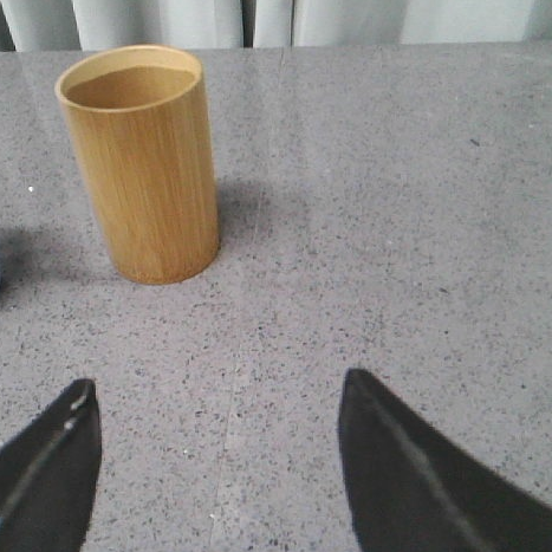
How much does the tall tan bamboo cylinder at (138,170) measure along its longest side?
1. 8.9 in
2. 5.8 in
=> 2
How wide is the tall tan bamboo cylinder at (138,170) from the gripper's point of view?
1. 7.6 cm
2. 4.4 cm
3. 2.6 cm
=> 1
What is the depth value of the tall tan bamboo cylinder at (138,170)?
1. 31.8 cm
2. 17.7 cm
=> 1
